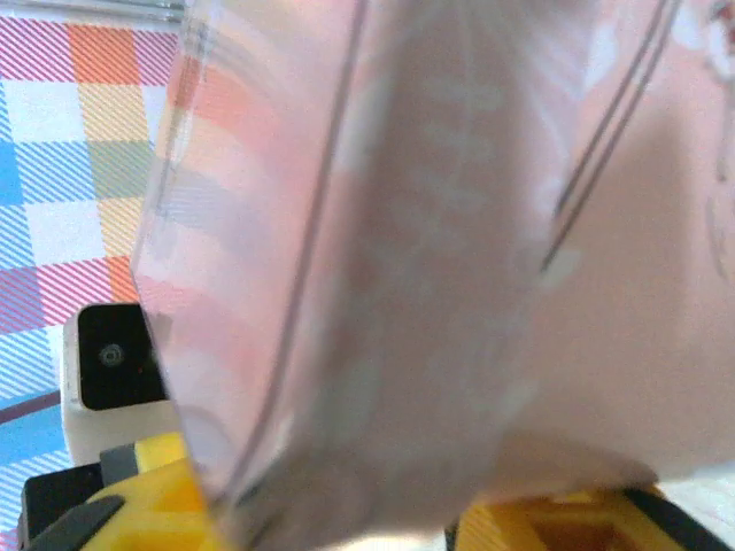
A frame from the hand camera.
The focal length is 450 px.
Question: how far left right up down to get on the blurred pink box at pixel (436,265)
Answer: You'd go 0.9 centimeters right and 4.5 centimeters up.

Question: What's the camera depth reading for the blurred pink box at pixel (436,265)?
Answer: Estimated at 6.4 centimeters.

